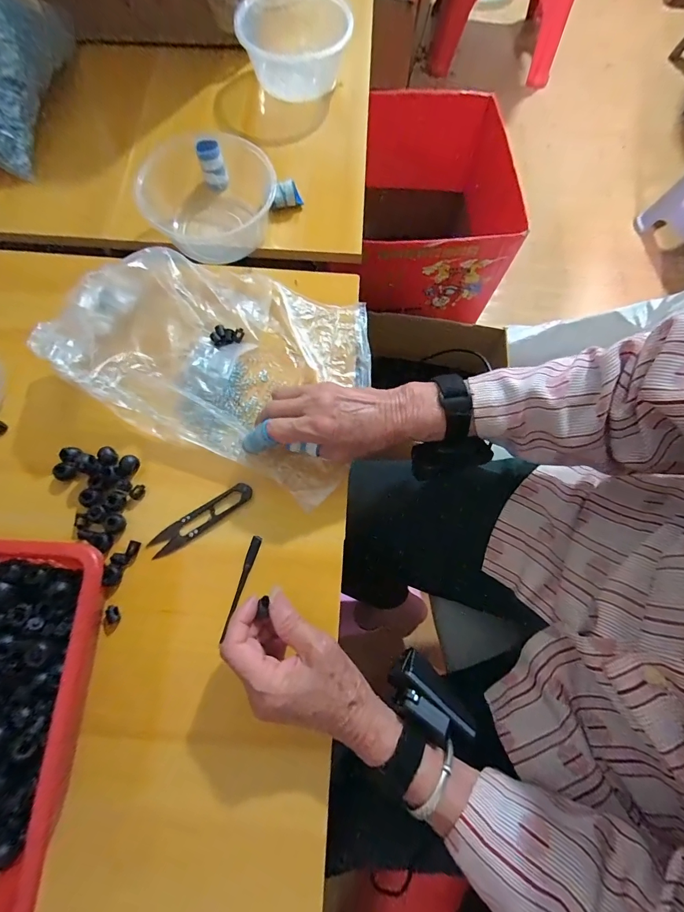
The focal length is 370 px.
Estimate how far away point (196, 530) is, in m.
0.337
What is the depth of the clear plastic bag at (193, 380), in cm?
35.9
